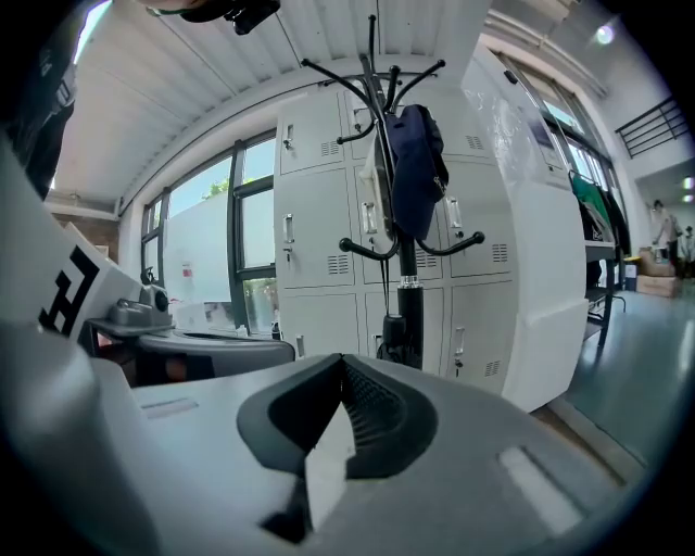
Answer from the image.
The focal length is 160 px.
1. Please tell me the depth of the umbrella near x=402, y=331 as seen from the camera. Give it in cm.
27.4
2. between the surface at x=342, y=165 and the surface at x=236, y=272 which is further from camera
surface at x=236, y=272
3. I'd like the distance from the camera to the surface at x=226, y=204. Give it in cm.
147.1
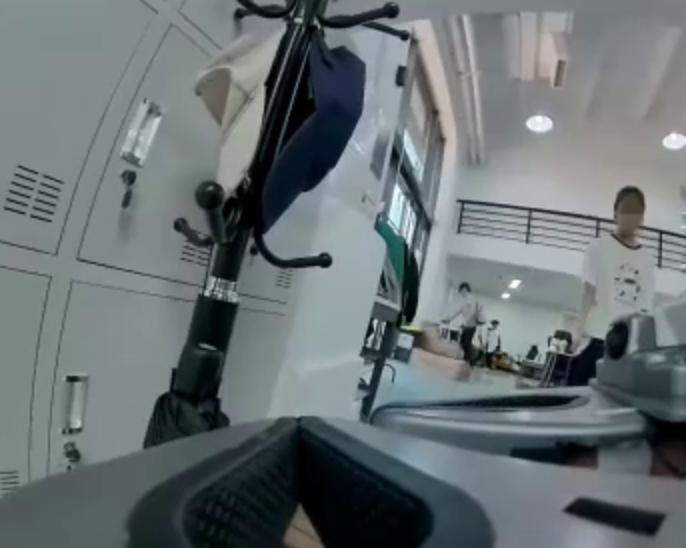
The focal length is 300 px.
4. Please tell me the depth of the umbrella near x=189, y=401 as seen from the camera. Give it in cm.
28.4
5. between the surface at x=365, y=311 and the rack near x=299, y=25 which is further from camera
surface at x=365, y=311
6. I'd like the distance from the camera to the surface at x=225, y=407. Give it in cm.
63.6
